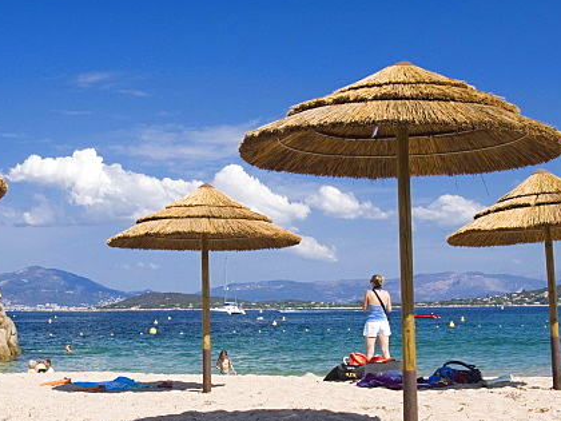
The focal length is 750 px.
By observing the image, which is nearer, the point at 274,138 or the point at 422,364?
the point at 274,138

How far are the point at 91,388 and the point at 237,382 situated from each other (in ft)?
7.32

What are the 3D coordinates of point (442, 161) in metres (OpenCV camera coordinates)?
(1.58, -0.48, 7.41)

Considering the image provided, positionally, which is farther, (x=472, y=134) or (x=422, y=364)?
(x=422, y=364)

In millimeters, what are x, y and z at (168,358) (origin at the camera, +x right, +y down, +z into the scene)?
(-4181, 5563, 27882)

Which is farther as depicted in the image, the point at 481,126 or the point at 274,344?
the point at 274,344

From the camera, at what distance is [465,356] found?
26.9 metres

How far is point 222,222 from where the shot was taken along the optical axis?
1005cm

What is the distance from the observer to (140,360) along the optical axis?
27037 mm

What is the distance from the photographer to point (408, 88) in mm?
5579

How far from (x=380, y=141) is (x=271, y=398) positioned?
3620mm

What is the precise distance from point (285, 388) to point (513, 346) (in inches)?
963

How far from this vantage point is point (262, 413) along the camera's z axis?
26.1 ft

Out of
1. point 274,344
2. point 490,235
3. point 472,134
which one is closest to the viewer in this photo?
point 472,134

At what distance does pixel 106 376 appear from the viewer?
13.7 metres

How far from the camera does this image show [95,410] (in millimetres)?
8398

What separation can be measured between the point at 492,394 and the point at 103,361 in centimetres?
1974

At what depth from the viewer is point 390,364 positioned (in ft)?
36.5

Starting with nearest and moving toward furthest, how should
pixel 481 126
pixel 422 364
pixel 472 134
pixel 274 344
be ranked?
1. pixel 481 126
2. pixel 472 134
3. pixel 422 364
4. pixel 274 344

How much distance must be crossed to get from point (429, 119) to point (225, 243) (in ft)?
20.2

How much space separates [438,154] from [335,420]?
2.78 meters

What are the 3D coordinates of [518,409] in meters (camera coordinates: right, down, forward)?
(2.49, 2.09, 7.86)

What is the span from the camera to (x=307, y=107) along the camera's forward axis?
5802 millimetres
